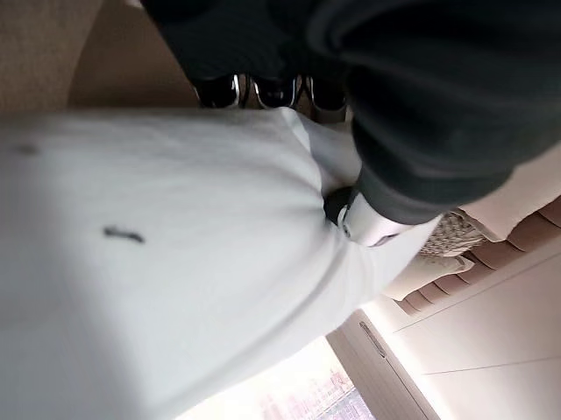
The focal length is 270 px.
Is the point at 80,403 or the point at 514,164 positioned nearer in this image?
the point at 514,164

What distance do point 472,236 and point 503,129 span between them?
1080mm

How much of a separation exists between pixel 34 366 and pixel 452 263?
126.6 cm

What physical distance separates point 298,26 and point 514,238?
3.979 ft

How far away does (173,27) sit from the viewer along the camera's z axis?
0.338 ft

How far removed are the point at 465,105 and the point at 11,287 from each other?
0.578ft

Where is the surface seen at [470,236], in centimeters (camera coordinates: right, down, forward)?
(64.5, 3.8, 96.7)

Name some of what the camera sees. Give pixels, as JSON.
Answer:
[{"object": "cloth", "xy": [237, 192]}]

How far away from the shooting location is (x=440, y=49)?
2.37 inches

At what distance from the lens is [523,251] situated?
0.978 m

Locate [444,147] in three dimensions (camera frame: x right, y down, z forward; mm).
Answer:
(45, -22, 78)

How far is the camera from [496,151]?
7.7 cm

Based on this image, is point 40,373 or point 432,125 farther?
point 40,373

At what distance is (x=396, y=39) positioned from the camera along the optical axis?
63 millimetres

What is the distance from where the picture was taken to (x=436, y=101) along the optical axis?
0.070 m

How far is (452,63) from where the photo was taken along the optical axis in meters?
0.061

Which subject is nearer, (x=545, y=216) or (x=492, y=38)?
(x=492, y=38)

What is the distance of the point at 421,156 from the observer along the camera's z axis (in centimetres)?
8.4
